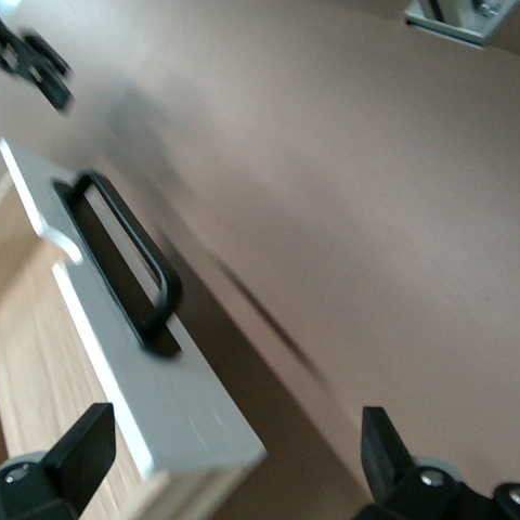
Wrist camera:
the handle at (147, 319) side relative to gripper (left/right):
left
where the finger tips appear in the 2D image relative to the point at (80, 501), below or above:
above
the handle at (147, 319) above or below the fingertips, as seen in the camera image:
above
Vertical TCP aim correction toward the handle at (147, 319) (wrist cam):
up
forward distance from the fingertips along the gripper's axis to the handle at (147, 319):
10 cm
